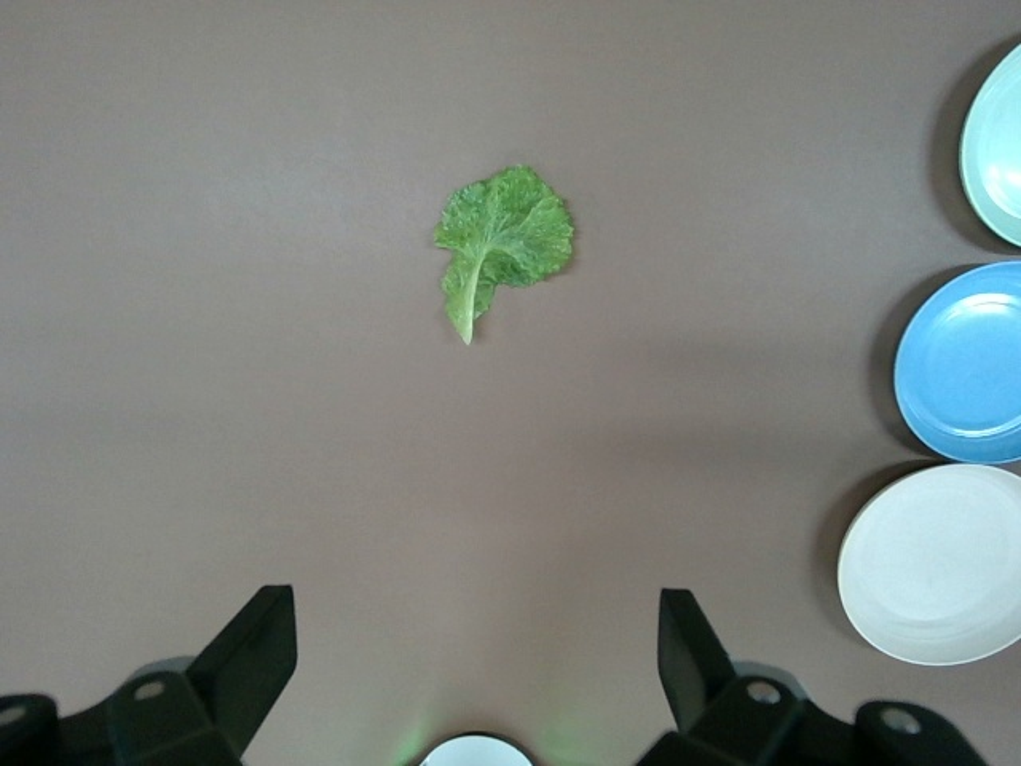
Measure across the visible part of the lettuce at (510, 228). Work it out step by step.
True span ~ 14.2 cm
Edges: (440, 284), (555, 193)
Apparent span = sqrt((555 - 440)**2 + (284 - 193)**2) = 147 px
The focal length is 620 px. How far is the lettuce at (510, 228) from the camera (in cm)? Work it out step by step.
Distance = focal length * true span / apparent span = 620 * 14.2 / 147 = 59.9 cm
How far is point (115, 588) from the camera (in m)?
0.702
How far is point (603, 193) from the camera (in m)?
0.595
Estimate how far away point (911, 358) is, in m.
0.602
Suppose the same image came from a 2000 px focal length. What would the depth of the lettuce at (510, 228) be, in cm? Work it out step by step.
Distance = focal length * true span / apparent span = 2000 * 14.2 / 147 = 193.2 cm
